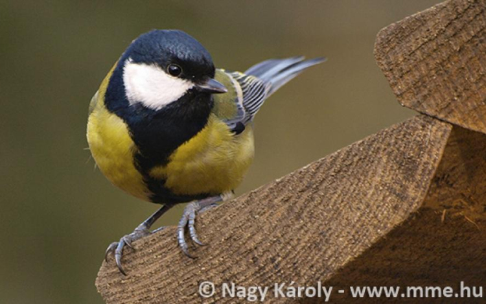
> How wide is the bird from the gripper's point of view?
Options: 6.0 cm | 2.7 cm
6.0 cm
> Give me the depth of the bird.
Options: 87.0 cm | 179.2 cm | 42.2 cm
42.2 cm
